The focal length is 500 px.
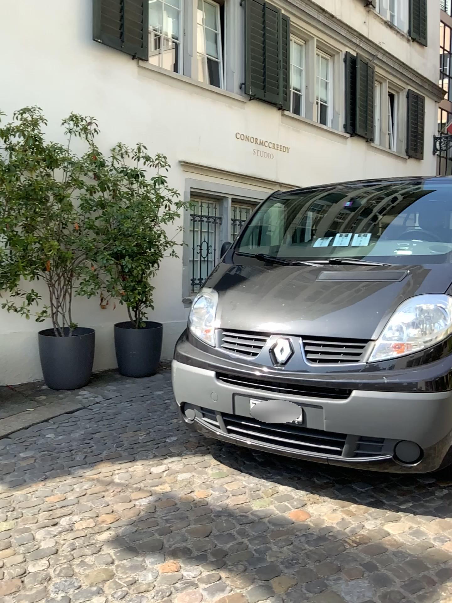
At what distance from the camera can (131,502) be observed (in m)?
2.70

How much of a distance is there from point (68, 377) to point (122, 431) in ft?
4.31

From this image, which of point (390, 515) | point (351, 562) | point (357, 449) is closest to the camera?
point (351, 562)

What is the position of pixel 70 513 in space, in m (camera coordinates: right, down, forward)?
(-0.81, 1.10, 2.58)

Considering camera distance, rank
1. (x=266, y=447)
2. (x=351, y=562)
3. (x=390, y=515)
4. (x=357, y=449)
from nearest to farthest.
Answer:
1. (x=351, y=562)
2. (x=390, y=515)
3. (x=357, y=449)
4. (x=266, y=447)

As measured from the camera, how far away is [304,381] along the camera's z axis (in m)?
2.62

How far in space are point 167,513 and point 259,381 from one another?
2.70 feet

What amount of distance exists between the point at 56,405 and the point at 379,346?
2.96 metres

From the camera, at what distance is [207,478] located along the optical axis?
297cm

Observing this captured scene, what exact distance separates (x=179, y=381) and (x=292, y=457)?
2.88 ft

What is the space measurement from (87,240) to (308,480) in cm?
295

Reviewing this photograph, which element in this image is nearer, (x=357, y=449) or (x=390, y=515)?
(x=390, y=515)

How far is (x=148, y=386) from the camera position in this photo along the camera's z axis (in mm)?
4949

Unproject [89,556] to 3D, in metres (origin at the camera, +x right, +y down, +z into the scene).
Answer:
(-0.61, 1.14, 2.22)

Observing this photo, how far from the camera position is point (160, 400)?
4488 mm

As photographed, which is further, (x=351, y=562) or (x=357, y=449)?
(x=357, y=449)

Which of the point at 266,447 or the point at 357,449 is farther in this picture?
the point at 266,447

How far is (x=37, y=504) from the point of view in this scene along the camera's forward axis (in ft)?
8.80

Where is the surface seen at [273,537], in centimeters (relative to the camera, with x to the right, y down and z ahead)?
(22, 112, 236)

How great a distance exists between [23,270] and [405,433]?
337cm

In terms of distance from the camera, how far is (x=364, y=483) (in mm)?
2977

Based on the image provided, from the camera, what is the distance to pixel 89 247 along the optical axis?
15.7ft

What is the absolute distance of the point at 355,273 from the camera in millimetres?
2975
